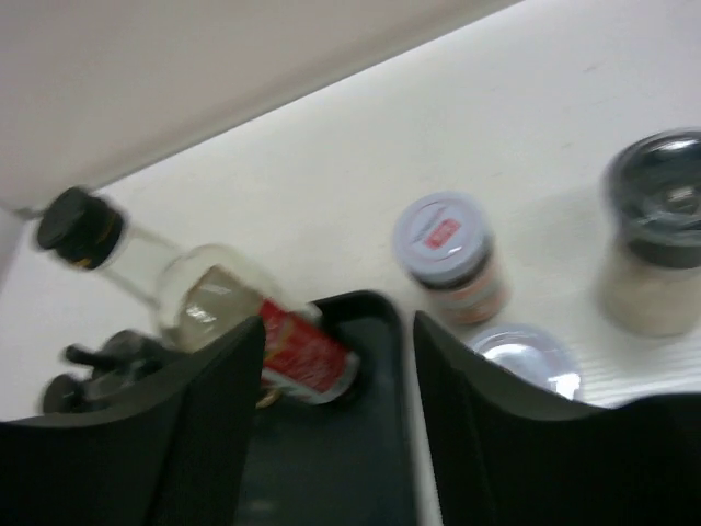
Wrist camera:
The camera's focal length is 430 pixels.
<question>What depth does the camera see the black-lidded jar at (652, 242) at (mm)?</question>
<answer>approximately 193 mm</answer>
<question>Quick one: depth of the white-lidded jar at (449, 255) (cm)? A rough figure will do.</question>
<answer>approximately 27 cm</answer>
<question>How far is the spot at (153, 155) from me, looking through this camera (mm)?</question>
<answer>approximately 694 mm</answer>
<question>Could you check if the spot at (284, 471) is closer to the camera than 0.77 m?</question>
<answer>yes</answer>
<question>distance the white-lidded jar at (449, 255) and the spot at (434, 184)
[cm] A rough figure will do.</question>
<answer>approximately 17 cm</answer>
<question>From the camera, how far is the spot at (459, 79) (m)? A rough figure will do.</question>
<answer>approximately 0.47 m</answer>
